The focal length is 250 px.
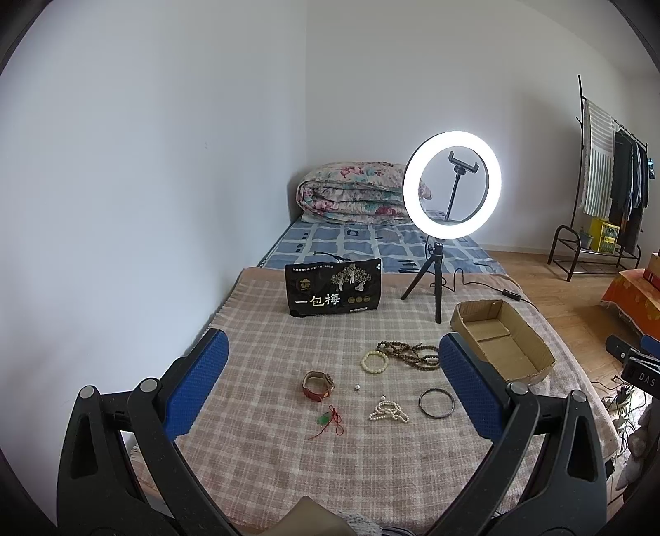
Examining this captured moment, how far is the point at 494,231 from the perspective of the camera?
1837mm

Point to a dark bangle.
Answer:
(436, 403)

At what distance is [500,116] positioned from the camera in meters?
1.41

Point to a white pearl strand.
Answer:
(388, 412)

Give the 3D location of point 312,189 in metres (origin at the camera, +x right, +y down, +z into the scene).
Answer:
(-0.098, -0.383, 1.338)

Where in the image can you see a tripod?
[452,185]

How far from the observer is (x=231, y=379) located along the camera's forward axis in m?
0.45

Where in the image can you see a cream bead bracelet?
(374, 362)

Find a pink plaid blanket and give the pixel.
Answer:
(256, 450)

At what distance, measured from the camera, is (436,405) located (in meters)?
0.39

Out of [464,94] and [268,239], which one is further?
[464,94]

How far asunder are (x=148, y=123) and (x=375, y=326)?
26.47 inches

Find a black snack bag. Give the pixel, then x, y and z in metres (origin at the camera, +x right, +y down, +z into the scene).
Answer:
[333,292], at (0.007, 0.080, 0.634)

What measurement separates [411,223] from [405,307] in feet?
2.81

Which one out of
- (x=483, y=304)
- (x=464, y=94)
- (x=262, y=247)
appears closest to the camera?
(x=483, y=304)

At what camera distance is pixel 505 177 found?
63.98 inches

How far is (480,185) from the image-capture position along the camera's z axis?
1.70m

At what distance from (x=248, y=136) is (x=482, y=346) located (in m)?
0.95

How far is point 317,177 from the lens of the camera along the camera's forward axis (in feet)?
4.30

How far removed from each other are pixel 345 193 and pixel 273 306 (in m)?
0.86

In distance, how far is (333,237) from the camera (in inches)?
48.19

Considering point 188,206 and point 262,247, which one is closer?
point 188,206

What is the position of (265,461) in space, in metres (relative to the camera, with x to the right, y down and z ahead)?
(-0.103, 0.316, 0.297)
